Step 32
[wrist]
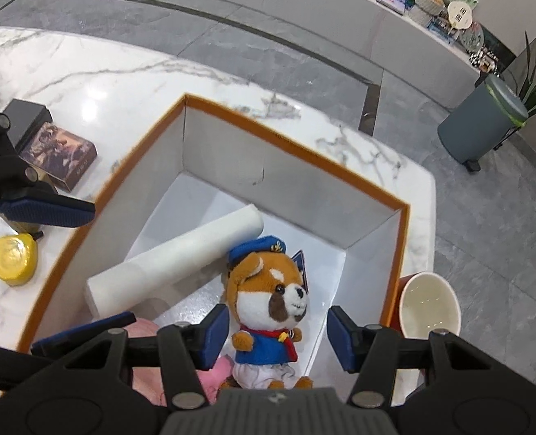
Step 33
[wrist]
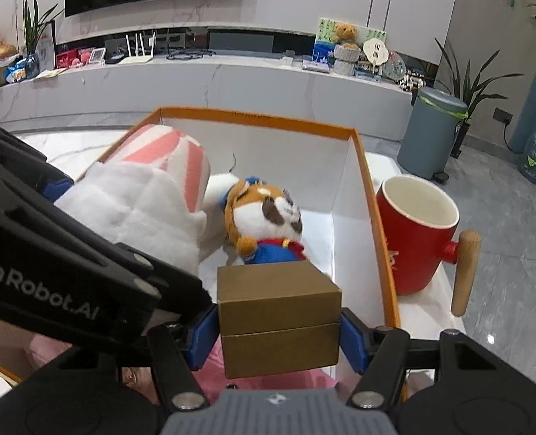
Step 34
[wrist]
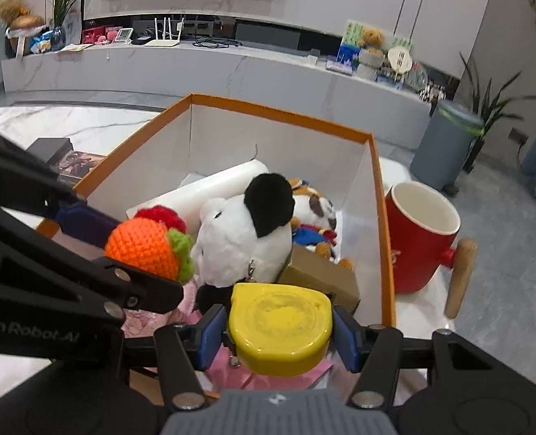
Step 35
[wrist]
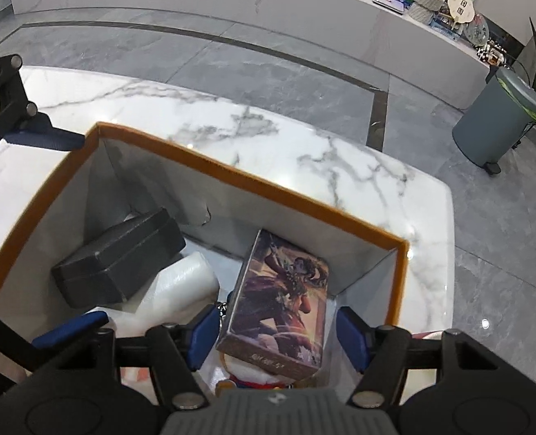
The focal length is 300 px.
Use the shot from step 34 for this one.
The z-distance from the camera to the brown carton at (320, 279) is 0.193 m.
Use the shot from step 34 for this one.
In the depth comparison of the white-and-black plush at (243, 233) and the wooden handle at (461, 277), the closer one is the white-and-black plush.
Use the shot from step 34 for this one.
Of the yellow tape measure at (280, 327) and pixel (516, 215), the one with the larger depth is pixel (516, 215).
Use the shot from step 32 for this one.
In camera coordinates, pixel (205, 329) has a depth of 0.096 m.
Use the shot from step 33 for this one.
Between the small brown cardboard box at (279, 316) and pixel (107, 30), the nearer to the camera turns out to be the small brown cardboard box at (279, 316).
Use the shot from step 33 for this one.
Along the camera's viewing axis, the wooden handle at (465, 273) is 0.222 m out.
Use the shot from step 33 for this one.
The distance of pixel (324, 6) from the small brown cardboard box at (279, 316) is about 1.743 m.
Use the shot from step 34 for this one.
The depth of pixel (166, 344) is 0.077 m.
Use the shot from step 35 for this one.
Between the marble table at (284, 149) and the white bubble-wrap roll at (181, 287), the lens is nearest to the white bubble-wrap roll.
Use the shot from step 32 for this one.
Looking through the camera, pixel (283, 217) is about 0.326 m away.
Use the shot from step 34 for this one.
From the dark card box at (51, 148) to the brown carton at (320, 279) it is 0.413 m.
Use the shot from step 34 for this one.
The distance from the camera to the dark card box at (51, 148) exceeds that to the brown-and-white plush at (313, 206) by 0.062 m.
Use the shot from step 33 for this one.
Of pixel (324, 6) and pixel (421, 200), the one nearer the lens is pixel (421, 200).
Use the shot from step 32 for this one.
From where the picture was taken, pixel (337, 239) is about 0.323 m away.
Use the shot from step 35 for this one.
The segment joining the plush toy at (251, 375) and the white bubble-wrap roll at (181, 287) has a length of 0.066 m.
